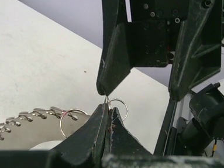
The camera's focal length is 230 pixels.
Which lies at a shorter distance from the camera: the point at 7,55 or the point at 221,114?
point at 221,114
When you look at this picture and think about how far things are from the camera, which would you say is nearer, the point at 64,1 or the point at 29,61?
point at 29,61
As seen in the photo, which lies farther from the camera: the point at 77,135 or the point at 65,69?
point at 65,69
